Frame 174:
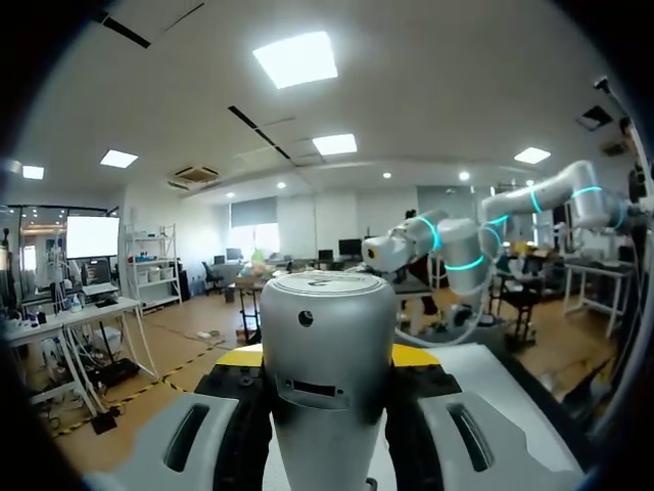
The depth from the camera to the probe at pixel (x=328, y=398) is 0.07 m.
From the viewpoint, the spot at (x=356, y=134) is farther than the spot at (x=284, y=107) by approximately 0.78 m.
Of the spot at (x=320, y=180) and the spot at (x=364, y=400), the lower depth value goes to the spot at (x=364, y=400).
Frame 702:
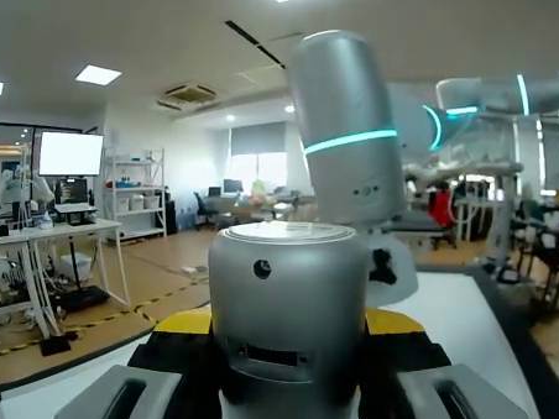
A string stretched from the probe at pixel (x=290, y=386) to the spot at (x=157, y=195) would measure 5.40 m.
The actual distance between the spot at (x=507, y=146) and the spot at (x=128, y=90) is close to 5.13 m.
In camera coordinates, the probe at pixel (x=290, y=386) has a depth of 0.07 m.
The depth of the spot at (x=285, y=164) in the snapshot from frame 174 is 3.71 m.
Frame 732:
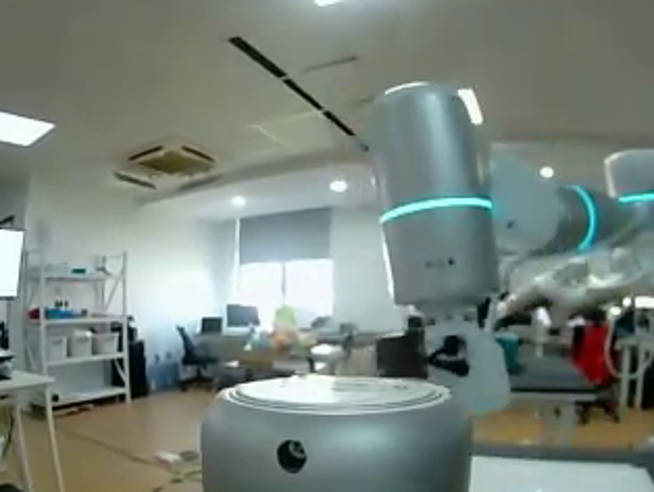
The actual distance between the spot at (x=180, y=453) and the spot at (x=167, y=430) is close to 0.66 m.
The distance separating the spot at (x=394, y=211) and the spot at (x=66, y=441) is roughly 3.69 m.
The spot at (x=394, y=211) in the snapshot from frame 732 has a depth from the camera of 0.36 m.
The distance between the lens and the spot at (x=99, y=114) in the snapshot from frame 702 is 3.98 m.
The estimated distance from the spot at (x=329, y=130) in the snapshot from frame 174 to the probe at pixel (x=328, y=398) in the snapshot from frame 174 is 3.08 m.
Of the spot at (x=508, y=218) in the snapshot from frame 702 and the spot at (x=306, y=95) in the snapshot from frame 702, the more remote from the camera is the spot at (x=508, y=218) in the snapshot from frame 702.
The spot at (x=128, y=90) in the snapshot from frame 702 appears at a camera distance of 3.52 m.
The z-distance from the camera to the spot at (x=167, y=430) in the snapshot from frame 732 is 3.41 m.
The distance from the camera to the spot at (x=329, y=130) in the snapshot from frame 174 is 2.62 m.
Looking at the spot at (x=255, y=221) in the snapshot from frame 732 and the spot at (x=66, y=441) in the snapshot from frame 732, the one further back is the spot at (x=255, y=221) in the snapshot from frame 732.
